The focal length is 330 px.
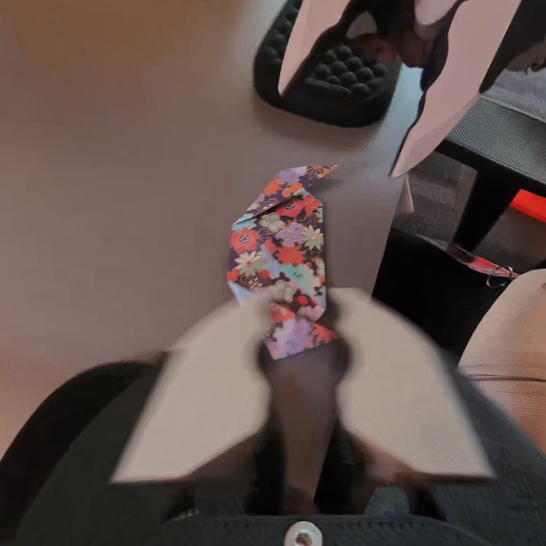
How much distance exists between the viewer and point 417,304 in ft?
0.994

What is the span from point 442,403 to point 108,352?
18.8cm

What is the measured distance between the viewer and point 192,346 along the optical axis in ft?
0.315

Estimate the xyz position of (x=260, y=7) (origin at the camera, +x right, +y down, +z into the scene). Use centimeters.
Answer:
(-0.7, -26.8, 38.6)

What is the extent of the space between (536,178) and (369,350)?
37.8 centimetres

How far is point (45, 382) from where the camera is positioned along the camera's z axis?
19.1cm

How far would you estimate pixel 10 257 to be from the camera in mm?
233

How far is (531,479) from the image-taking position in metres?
0.051

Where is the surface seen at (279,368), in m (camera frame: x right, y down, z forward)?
(0.005, 0.060, 0.194)

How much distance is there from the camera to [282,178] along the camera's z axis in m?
0.267

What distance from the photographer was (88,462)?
6.4 centimetres

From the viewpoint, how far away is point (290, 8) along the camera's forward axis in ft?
1.130

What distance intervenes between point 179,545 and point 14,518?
151 mm

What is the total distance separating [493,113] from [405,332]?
0.402 m

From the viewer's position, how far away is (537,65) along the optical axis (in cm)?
24.1

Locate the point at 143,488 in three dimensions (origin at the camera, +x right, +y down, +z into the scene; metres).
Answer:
(-0.023, 0.040, 0.059)
